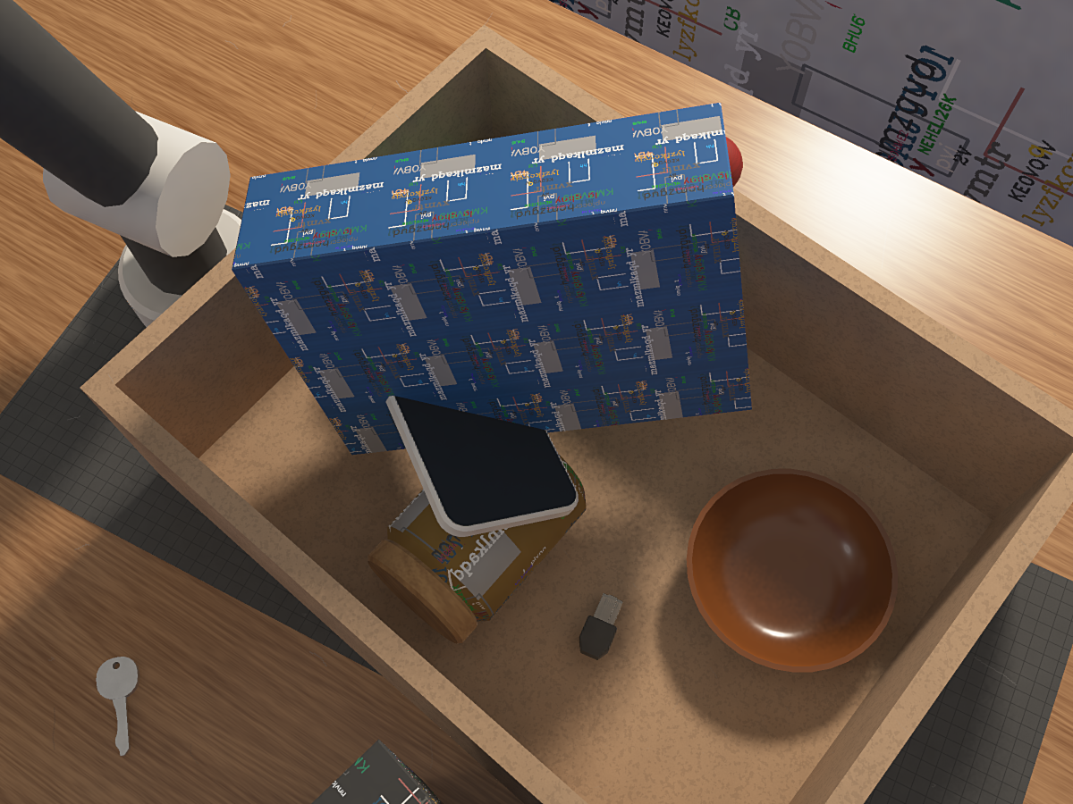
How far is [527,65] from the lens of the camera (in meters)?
0.628

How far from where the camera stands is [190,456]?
533 mm

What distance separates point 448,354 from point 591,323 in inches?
2.75

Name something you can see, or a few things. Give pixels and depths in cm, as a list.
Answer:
- key (119, 692): 60.4 cm
- box (510, 277): 47.9 cm

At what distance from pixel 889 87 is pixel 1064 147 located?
0.501 ft

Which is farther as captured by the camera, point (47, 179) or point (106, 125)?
point (47, 179)

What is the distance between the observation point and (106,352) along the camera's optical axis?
69.3 centimetres

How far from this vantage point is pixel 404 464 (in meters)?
0.655

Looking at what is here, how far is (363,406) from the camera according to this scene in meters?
0.560

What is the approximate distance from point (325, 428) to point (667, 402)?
220 millimetres

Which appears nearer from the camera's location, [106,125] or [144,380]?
[106,125]

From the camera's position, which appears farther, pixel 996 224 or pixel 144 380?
pixel 996 224

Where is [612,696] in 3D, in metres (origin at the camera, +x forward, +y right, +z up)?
(0.598, 0.040, -0.158)

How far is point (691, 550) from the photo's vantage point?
0.601m

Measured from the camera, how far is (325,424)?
0.667 meters

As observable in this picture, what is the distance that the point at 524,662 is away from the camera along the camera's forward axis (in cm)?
60.7

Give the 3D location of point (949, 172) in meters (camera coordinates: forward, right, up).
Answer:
(1.016, 0.375, 0.209)

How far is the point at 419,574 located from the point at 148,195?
23.6 cm
